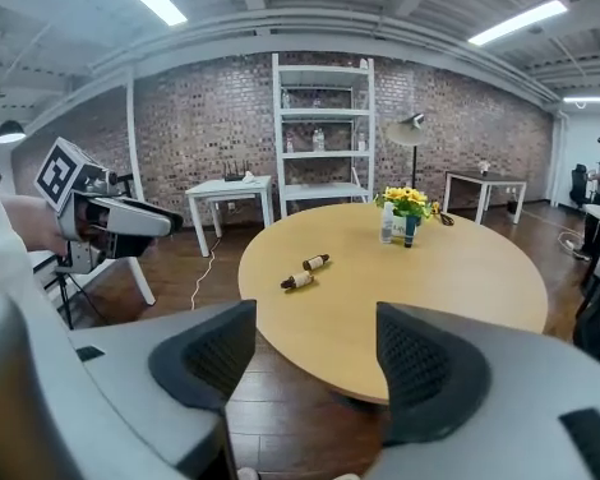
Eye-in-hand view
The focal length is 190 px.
### Order the bottles seen at column 292, row 281 and the point at column 456, row 125 by distance to the camera: which is closest? Reply in plain English.
The bottles seen at column 292, row 281.

### Is the point at column 257, row 69 nearer the camera than the point at column 286, row 309, or is it the reverse? Reply in plain English.
The point at column 286, row 309 is nearer the lens.

### Compute the depth of the point at column 220, row 245 in camera coordinates. Reply in plain English.
2.37 m from the camera.

### I'd like the distance from the camera to the point at column 350, row 143. Reply in plain English.
2.27 m, roughly.

### How far is the point at column 332, row 194 from me, looking through this camera? Reply in plain English.
Maybe 1.98 m.

### Work out how far the point at column 365, row 134 is from the camera's viewpoint. Reply in plain English.
It's 2.20 m away.

